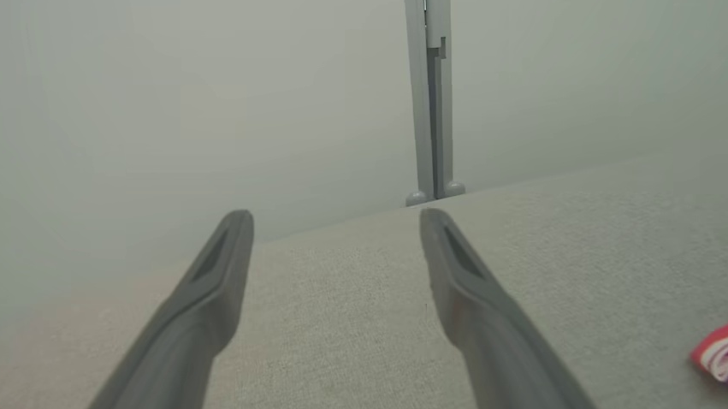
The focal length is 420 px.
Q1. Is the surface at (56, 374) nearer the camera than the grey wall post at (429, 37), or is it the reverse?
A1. the surface at (56, 374)

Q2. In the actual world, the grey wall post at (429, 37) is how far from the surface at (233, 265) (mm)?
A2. 661 millimetres

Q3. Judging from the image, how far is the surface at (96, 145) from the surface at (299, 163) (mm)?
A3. 317 millimetres

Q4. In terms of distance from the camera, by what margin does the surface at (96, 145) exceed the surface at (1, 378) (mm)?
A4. 314 millimetres

